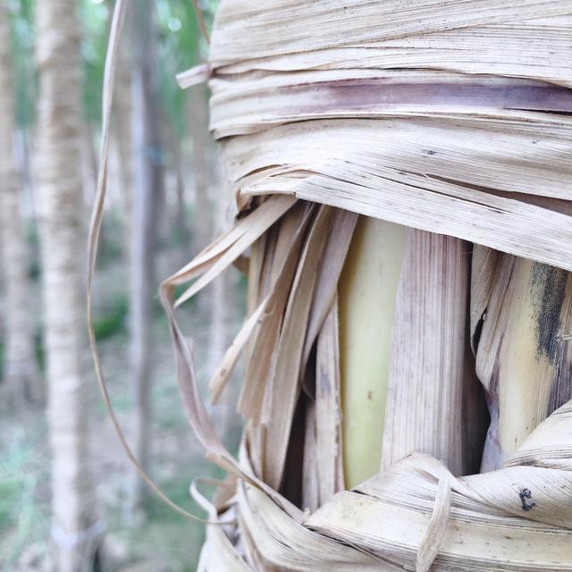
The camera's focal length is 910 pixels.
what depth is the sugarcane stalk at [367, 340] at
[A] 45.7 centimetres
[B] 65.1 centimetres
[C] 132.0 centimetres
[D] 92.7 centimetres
A
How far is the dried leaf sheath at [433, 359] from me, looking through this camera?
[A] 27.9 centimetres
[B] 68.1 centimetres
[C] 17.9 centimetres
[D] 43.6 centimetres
D
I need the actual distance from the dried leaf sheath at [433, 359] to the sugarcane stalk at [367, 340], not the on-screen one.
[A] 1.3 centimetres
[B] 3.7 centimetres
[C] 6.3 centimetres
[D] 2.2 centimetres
B
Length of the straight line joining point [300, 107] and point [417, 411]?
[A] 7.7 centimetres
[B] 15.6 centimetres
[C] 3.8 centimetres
B
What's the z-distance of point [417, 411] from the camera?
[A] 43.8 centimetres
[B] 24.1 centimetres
A
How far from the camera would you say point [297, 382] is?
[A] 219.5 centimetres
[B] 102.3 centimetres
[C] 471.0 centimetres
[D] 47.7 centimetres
D
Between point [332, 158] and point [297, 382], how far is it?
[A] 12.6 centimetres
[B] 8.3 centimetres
A
